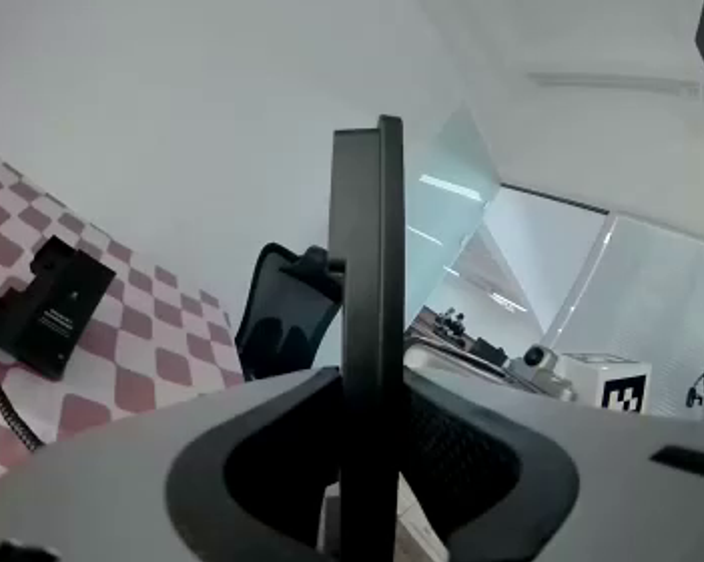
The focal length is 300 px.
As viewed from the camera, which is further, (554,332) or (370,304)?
(554,332)

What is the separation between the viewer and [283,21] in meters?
1.009

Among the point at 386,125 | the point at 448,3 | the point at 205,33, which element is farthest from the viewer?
the point at 448,3

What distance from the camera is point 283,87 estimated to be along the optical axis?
1.156 m

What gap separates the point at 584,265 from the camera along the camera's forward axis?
1.514m

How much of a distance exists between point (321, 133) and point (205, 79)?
0.586 m

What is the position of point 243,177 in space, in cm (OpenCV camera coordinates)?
(-49.6, -45.4, 127.1)

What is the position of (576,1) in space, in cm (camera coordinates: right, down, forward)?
(143.1, -167.8, 110.0)

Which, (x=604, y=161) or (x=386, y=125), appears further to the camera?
(x=604, y=161)

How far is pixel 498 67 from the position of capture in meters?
1.763

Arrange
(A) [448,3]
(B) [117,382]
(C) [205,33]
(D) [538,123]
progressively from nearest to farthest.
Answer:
(B) [117,382] < (C) [205,33] < (A) [448,3] < (D) [538,123]

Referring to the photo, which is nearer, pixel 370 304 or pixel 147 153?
pixel 370 304

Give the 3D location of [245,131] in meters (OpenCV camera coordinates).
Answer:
(-0.476, -0.639, 1.179)

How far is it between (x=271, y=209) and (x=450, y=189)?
46.05 inches

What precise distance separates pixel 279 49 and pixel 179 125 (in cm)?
55.2

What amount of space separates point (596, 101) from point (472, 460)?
263.5 centimetres

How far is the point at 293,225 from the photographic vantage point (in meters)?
1.500

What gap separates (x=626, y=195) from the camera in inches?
54.00

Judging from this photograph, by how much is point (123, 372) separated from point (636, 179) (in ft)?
7.757

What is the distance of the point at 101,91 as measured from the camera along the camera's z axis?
831 millimetres

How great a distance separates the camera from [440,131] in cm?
163.5

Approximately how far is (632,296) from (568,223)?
2.244 feet

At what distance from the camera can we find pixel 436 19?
137.6cm
